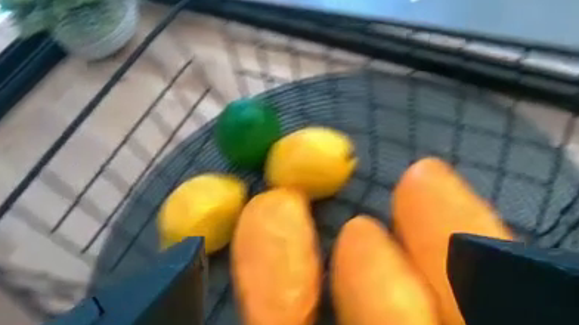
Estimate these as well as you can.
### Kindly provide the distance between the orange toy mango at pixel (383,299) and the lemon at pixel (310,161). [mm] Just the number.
114

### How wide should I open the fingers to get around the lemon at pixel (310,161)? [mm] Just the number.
60

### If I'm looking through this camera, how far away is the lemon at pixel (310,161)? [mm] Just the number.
330

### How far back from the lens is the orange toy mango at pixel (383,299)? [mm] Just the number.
251

